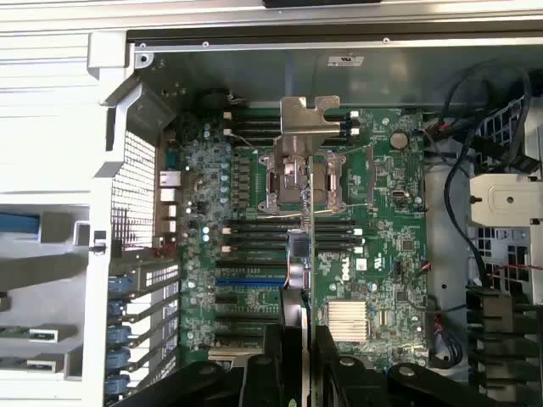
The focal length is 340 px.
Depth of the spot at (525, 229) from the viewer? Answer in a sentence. The distance between the lens and the spot at (525, 229) is 30.0 cm.
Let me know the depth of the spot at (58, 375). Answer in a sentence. The spot at (58, 375) lies at roughly 41.8 cm from the camera.
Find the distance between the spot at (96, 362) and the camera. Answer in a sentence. Looking through the camera, the spot at (96, 362) is about 24.0 cm away.
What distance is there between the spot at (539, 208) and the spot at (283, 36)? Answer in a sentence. The distance from the spot at (539, 208) to the spot at (283, 36) is 26.7 cm.
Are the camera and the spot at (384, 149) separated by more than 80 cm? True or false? false
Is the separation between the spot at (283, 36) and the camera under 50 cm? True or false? true
